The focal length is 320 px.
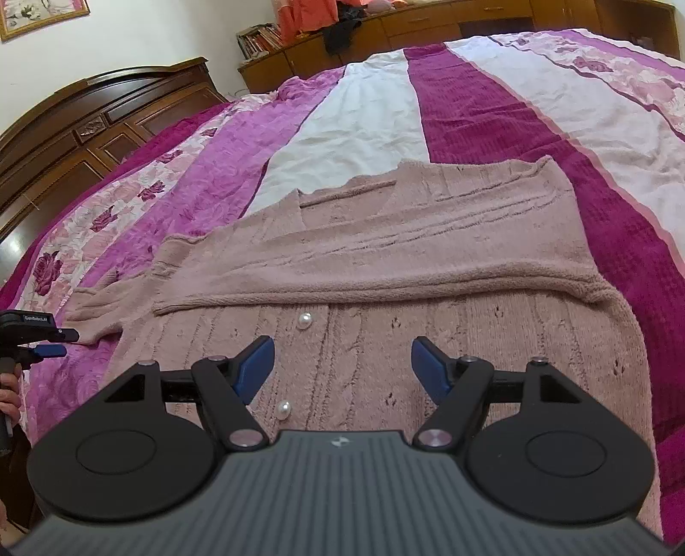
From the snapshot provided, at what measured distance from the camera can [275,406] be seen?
0.644ft

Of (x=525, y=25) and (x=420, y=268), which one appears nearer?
(x=420, y=268)

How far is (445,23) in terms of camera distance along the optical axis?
1.689 meters

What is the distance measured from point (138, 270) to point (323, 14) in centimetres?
233.8

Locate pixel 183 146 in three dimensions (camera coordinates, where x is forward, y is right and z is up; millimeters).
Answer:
(1009, -578, 441)

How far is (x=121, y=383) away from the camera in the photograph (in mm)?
69

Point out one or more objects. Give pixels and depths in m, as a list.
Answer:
- low wooden cabinet (428, 25): 1.730 m
- dusty-pink knitted cardigan (385, 256): 0.262 m
- bedspread (364, 111): 0.626 m
- dark wooden headboard (99, 111): 1.015 m

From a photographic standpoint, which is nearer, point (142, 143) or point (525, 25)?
point (142, 143)

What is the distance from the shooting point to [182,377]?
82mm

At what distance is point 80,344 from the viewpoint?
35.4cm

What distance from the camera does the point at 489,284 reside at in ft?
0.622

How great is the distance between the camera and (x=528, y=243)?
203 mm

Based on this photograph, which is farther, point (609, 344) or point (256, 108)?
point (256, 108)

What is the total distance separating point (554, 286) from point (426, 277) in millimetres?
88

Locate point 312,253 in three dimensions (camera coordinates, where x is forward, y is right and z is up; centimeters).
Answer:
(30.2, -2.7, 1.3)

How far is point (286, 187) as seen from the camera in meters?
0.484

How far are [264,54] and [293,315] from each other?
2.695 meters

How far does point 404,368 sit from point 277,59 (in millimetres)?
2602
